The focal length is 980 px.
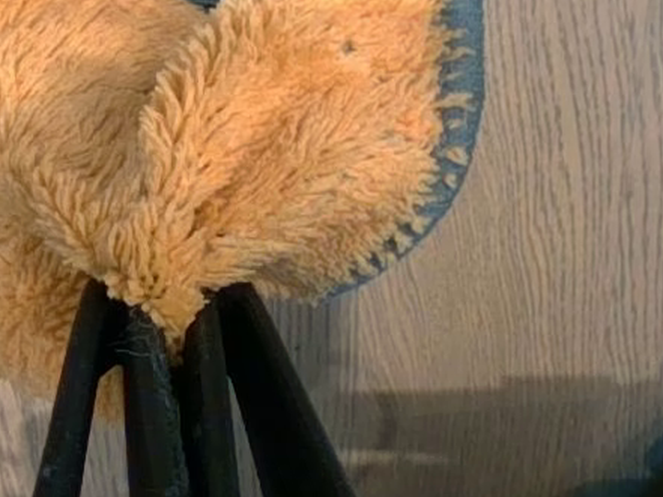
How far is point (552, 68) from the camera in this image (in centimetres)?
50.0

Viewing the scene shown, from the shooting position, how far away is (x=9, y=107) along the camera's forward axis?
0.476 feet

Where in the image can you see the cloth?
[173, 114]

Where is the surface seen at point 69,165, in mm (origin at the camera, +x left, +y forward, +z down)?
(38, 142, -12)

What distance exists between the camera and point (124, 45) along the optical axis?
155mm

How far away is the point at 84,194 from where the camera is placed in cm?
14.0

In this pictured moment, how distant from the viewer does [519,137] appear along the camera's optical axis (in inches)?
20.10

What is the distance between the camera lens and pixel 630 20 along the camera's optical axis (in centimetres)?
49.7

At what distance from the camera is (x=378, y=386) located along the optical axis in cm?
55.4

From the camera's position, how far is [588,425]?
59.1cm
